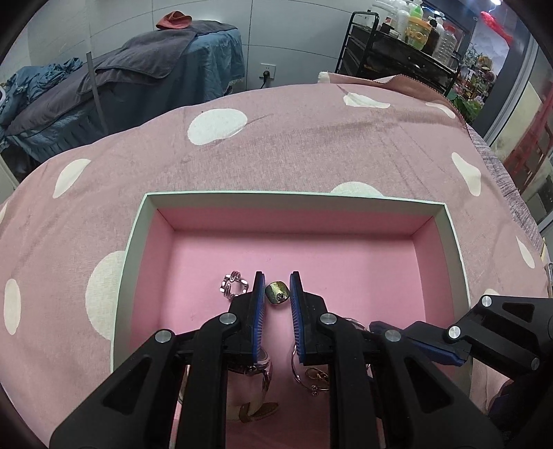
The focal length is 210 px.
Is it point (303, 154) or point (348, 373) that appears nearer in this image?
point (348, 373)

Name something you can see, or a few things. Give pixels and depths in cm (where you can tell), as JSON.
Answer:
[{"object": "small brass bead", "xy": [278, 293], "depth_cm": 12.7}, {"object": "silver ring", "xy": [233, 287]}, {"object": "pink spotted cover", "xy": [311, 138], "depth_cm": 19.6}, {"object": "box", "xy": [131, 263], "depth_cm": 9.5}]

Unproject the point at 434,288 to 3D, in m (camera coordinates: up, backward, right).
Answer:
(-0.047, -0.117, 0.115)

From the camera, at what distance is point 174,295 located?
130 mm

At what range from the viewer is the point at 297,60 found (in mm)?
907

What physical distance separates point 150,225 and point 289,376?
0.423 ft

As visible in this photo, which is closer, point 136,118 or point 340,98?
point 340,98

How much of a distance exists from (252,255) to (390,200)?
0.097 m

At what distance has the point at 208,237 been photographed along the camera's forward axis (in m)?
0.150

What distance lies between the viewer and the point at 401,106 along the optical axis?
235 mm

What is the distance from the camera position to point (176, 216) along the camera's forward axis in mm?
132

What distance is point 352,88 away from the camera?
0.896 feet

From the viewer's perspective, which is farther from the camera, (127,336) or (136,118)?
(136,118)

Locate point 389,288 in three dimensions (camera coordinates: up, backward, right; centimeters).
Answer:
(-4.8, -13.5, 8.3)

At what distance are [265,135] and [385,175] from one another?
0.407ft

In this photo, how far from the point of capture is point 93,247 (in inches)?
5.21

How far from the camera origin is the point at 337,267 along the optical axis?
143mm

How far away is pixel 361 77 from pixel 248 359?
783 mm
